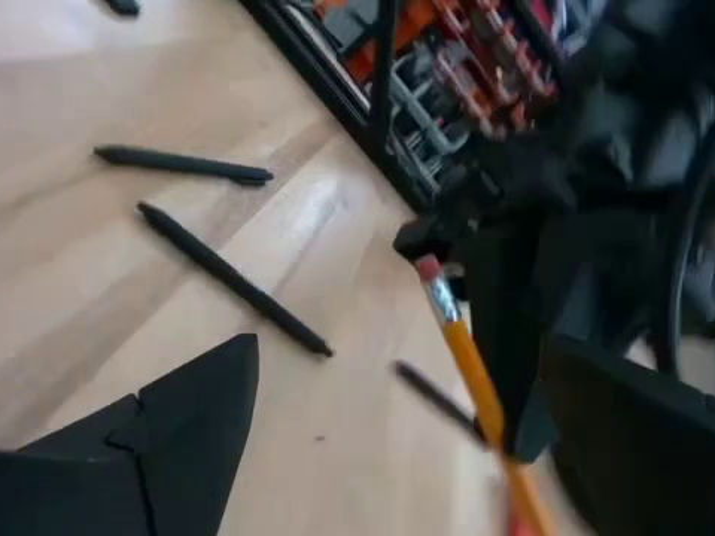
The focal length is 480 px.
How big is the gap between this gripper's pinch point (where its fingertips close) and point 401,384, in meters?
0.27

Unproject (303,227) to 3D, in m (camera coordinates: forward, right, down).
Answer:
(0.379, -0.043, -0.032)

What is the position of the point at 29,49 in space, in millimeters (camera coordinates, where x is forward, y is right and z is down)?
(254, -176, -117)

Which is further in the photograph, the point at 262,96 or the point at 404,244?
the point at 262,96

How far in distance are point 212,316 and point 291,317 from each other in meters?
0.05

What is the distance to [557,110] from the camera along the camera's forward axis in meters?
0.20

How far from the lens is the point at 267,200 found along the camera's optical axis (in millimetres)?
359

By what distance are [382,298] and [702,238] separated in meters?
0.29

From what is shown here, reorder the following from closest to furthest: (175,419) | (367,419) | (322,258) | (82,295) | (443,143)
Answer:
(175,419) < (82,295) < (367,419) < (322,258) < (443,143)

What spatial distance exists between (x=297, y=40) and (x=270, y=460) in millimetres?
489

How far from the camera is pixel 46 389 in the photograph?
0.17 m

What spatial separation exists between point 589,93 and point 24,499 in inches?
8.09

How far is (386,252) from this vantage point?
48.2cm

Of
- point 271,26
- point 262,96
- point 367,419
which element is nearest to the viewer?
point 367,419

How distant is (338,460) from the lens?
0.27 metres

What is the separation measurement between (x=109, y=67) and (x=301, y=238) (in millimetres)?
168

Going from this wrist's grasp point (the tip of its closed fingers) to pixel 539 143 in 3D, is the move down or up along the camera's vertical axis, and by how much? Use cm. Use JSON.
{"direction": "up", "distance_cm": 6.8}

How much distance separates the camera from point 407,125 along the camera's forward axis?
7.031 feet

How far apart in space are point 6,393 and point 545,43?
2188 mm

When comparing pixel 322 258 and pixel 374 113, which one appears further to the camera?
pixel 374 113

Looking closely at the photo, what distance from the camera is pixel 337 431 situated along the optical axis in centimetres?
28.2

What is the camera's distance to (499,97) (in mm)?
2042

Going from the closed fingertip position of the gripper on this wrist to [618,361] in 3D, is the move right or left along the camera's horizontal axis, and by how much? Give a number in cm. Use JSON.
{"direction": "right", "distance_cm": 3.9}

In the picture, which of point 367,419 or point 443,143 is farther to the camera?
point 443,143

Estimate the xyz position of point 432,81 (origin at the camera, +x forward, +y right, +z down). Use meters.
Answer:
(2.049, 0.317, -0.792)

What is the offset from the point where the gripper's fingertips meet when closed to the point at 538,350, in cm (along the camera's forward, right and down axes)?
(4.2, 4.8, 0.7)

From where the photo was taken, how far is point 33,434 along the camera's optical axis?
0.527 feet
